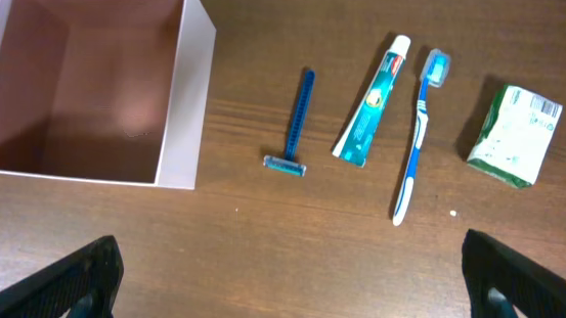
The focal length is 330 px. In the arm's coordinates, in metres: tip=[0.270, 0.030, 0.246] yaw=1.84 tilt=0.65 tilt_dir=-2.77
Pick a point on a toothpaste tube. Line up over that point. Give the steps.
Toothpaste tube: at (351, 148)
Spot straight below the gripper: (300, 220)
Gap right in the image ≈ 0.053 m
Gap up in the image ≈ 0.073 m
Image right, in the arm's axes = (cos(yaw), sin(yaw)) = (cos(1.84), sin(1.84)) = (-0.266, 0.964)
Image up, in the arm's axes = (-sin(yaw), cos(yaw)) = (-0.964, -0.266)
Move = gap right × image right + gap up × image up = 0.053 × (-0.266, 0.964) + 0.073 × (-0.964, -0.266) = (-0.084, 0.032) m
New position = tip + move = (0.270, 0.030) + (-0.084, 0.032) = (0.186, 0.062) m
Distance to move = √((-0.084)² + 0.032²) = 0.090 m
Lined up before moving (within 0.02 m)? 0.090 ≥ 0.02, so no
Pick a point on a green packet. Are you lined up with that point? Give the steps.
Green packet: at (509, 152)
Spot straight below the gripper: (300, 220)
Gap right in the image ≈ 0.197 m
Gap up in the image ≈ 0.065 m
Image right, in the arm's axes = (cos(yaw), sin(yaw)) = (cos(1.84), sin(1.84)) = (-0.266, 0.964)
Image up, in the arm's axes = (-sin(yaw), cos(yaw)) = (-0.964, -0.266)
Move = gap right × image right + gap up × image up = 0.197 × (-0.266, 0.964) + 0.065 × (-0.964, -0.266) = (-0.115, 0.173) m
New position = tip + move = (0.270, 0.030) + (-0.115, 0.173) = (0.155, 0.203) m
Distance to move = √((-0.115)² + 0.173²) = 0.208 m
Lined up (within 0.02 m)? 0.208 ≥ 0.02, so no
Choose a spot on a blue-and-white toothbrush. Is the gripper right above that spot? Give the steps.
Blue-and-white toothbrush: at (438, 62)
Spot straight below the gripper: (300, 220)
Gap right in the image ≈ 0.148 m
Gap up in the image ≈ 0.165 m
Image right, in the arm's axes = (cos(yaw), sin(yaw)) = (cos(1.84), sin(1.84)) = (-0.266, 0.964)
Image up, in the arm's axes = (-sin(yaw), cos(yaw)) = (-0.964, -0.266)
Move = gap right × image right + gap up × image up = 0.148 × (-0.266, 0.964) + 0.165 × (-0.964, -0.266) = (-0.198, 0.099) m
New position = tip + move = (0.270, 0.030) + (-0.198, 0.099) = (0.072, 0.129) m
Distance to move = √((-0.198)² + 0.099²) = 0.221 m
Lined up (within 0.02 m)? 0.221 ≥ 0.02, so no
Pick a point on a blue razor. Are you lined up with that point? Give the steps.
Blue razor: at (286, 165)
Spot straight below the gripper: (300, 220)
Gap right in the image ≈ -0.014 m
Gap up in the image ≈ 0.057 m
Image right, in the arm's axes = (cos(yaw), sin(yaw)) = (cos(1.84), sin(1.84)) = (-0.266, 0.964)
Image up, in the arm's axes = (-sin(yaw), cos(yaw)) = (-0.964, -0.266)
Move = gap right × image right + gap up × image up = -0.014 × (-0.266, 0.964) + 0.057 × (-0.964, -0.266) = (-0.051, -0.029) m
New position = tip + move = (0.270, 0.030) + (-0.051, -0.029) = (0.219, 0.001) m
Distance to move = √((-0.051)² + (-0.029)²) = 0.059 m
Lined up (within 0.02 m)? 0.059 ≥ 0.02, so no
